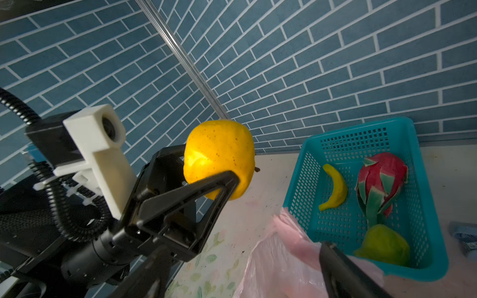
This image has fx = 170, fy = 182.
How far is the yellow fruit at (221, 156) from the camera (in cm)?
15.4
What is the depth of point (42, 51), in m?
0.48
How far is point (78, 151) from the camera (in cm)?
12.0
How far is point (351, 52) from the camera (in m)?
0.42
